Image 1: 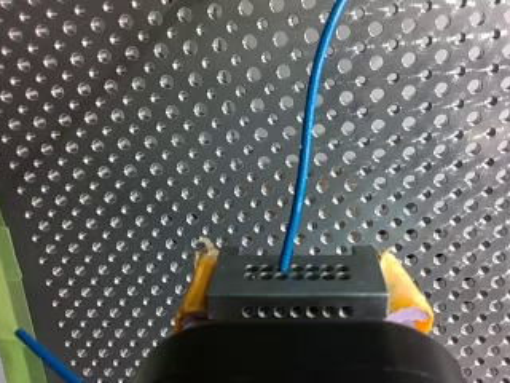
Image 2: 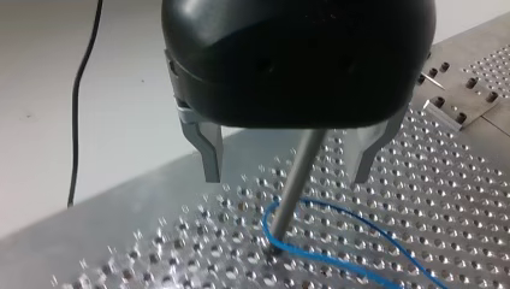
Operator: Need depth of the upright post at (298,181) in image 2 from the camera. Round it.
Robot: 22 centimeters
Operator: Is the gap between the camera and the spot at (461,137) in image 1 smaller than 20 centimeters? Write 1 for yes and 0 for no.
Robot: 0
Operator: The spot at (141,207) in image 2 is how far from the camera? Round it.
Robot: 29 centimeters
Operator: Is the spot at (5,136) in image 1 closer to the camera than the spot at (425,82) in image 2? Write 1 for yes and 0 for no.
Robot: 1
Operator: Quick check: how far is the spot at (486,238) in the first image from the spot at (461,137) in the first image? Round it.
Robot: 8 centimeters
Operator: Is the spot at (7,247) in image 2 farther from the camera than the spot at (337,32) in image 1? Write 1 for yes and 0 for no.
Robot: 0
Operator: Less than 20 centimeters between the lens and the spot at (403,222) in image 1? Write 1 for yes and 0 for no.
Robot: 0
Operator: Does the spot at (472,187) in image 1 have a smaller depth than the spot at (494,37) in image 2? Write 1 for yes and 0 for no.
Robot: 1
